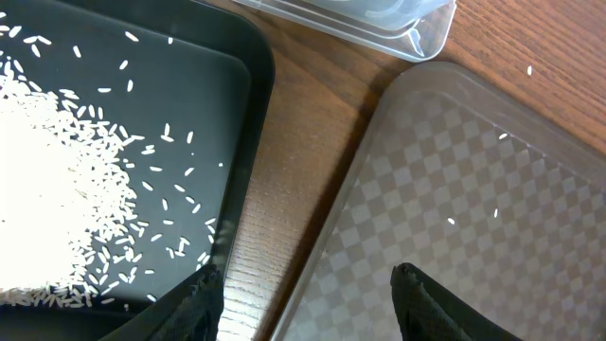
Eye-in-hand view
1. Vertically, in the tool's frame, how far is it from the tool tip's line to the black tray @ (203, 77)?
up by 4.2 centimeters
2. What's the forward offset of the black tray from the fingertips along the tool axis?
11.4 centimeters
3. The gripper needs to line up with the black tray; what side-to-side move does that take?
left by 5.9 centimeters
